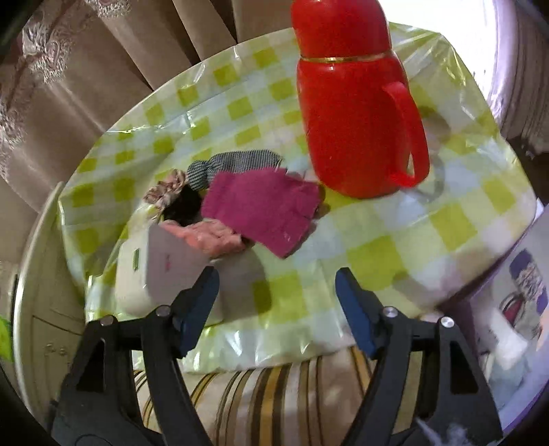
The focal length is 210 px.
1. Looking at this photo, would you say the pale pink cloth seen at column 213, row 236 is nearer to the camera than the white box seen at column 164, row 270? Reply YES or NO.
NO
2. Compute the depth of the striped cushion seen at column 274, row 394 in camera coordinates.
14.0 cm
3. Give the depth of the green-checked table seen at column 377, row 247 relative to the camera.
20.9 cm
4. From the camera's point of view, how much farther is the floral scrunchie seen at column 164, row 190 than the magenta cloth seen at column 264, row 209?
8.5 cm
5. Which lies at a shorter distance from the camera: the tall red thermos jug seen at column 353, row 102 or the grey striped cloth seen at column 233, row 164?
the tall red thermos jug
6. Is the point at column 416, row 277 further away from the camera than the point at column 413, row 109? Reply YES or NO.
YES
